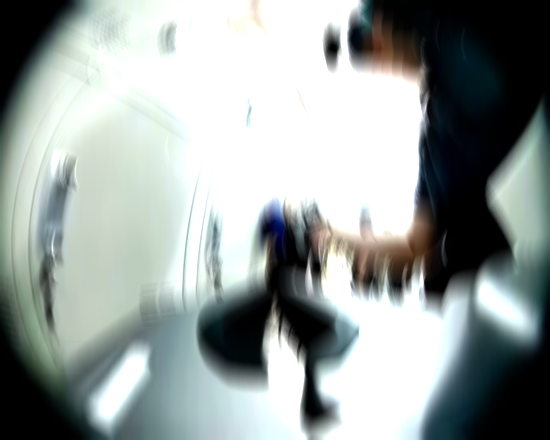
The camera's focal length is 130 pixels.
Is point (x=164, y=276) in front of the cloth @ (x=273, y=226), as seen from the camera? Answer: yes
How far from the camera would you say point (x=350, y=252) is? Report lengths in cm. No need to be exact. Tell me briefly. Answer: About 33cm from the camera.
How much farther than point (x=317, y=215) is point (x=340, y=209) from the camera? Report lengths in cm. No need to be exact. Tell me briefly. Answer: Point (x=340, y=209) sits 426cm further back.
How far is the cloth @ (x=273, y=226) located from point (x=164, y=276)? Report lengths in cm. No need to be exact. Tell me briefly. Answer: It comes to 33cm.
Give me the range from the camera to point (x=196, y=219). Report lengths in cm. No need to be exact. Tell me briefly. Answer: The depth is 23cm.
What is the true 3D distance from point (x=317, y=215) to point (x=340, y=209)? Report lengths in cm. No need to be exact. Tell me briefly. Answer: approx 488cm
